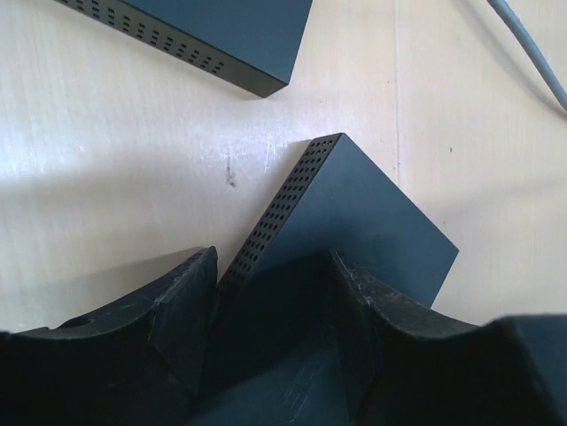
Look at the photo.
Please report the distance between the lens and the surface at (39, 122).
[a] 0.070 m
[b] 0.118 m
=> [b] 0.118 m
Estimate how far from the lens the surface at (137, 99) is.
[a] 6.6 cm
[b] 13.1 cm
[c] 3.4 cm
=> [b] 13.1 cm
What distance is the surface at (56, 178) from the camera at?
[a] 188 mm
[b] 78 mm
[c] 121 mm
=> [c] 121 mm
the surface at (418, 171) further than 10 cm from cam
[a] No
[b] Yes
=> [b] Yes
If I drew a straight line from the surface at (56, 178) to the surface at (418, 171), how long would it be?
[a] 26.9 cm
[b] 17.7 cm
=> [b] 17.7 cm
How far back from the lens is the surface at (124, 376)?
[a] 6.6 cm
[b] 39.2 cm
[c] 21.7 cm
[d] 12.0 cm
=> [a] 6.6 cm
